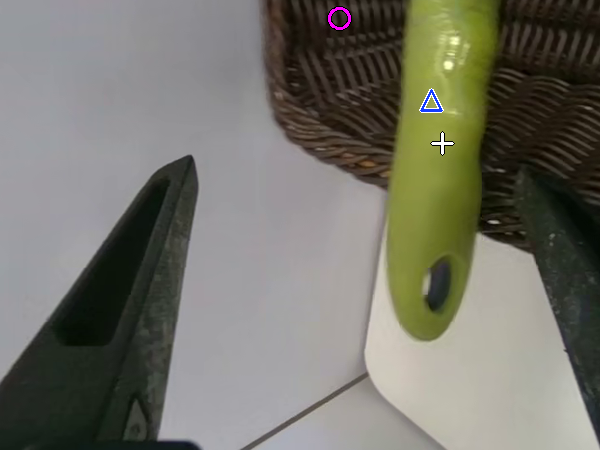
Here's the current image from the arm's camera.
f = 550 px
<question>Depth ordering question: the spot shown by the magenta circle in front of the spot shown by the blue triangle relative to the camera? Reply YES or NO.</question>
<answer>NO.</answer>
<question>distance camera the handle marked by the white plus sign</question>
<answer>Approximately 175 mm.</answer>
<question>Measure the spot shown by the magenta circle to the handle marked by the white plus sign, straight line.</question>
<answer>Approximately 96 mm.</answer>
